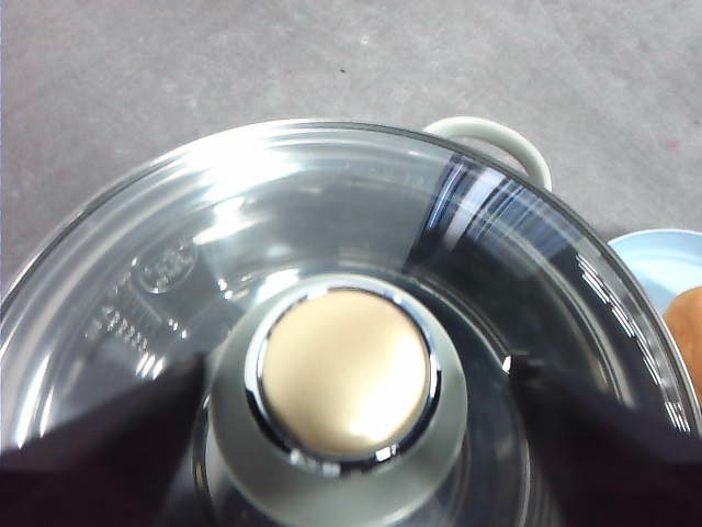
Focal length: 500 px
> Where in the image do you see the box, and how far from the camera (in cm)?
I'd need a view that shows the box, and this one doesn't.
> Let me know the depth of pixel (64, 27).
41.6 cm
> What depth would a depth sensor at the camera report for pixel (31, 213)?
34.3 cm
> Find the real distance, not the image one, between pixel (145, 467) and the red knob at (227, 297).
I can't find the red knob in this picture.
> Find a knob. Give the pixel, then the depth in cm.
(343, 377), 11.8 cm
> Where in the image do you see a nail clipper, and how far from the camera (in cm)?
The camera can't see the nail clipper from here.
